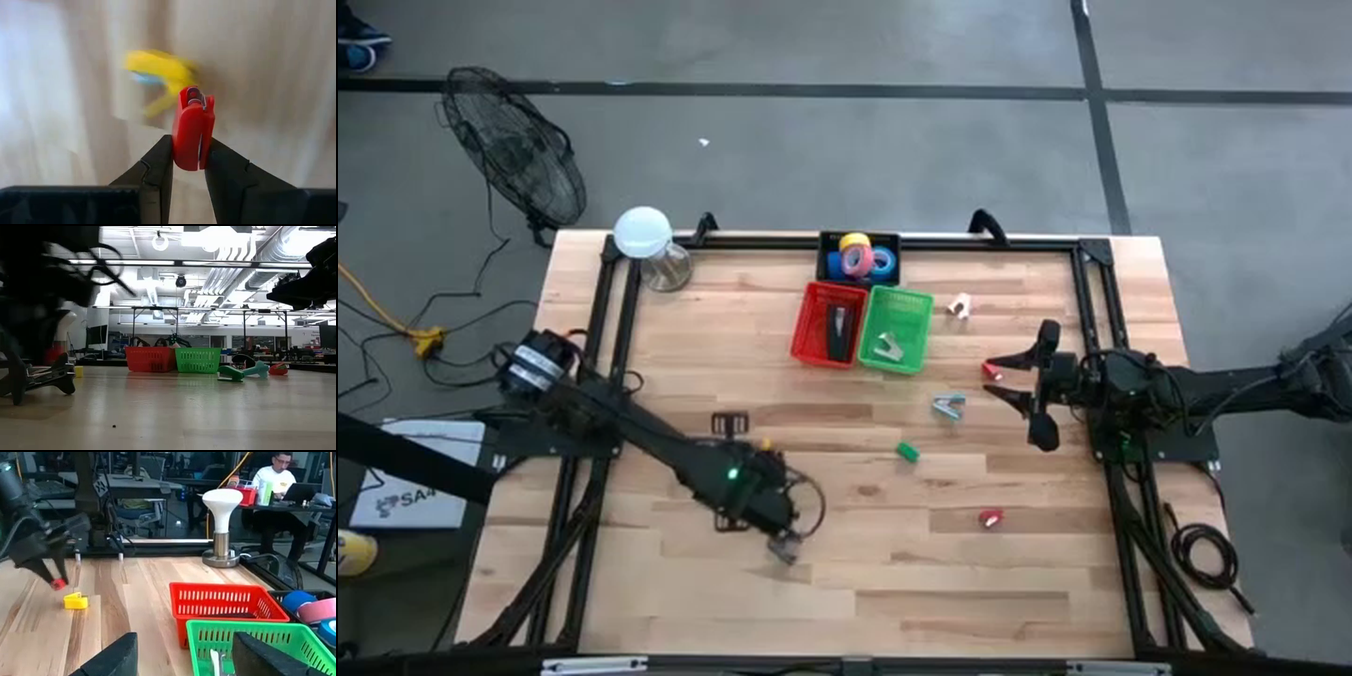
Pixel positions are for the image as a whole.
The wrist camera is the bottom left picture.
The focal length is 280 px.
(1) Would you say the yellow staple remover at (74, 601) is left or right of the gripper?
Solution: left
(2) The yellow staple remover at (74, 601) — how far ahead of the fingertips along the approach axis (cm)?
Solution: 33.9
